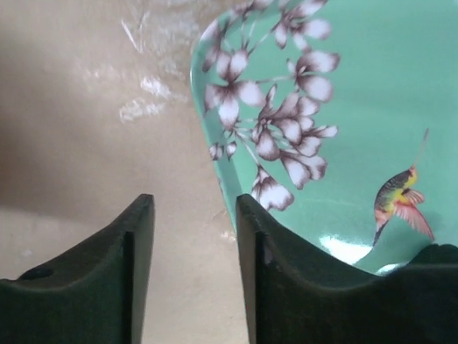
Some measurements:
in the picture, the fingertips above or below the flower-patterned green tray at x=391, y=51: Below.
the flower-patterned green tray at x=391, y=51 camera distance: 23 centimetres.
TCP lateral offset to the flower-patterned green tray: 12 centimetres right.
